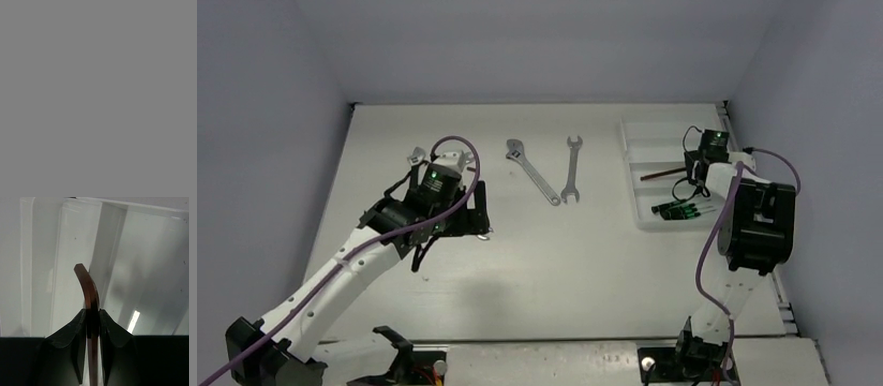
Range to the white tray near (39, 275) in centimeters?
20.8 centimeters
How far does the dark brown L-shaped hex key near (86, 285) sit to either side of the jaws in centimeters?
0.5 centimeters to the left
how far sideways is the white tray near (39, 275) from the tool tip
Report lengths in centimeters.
7.2 centimeters to the left
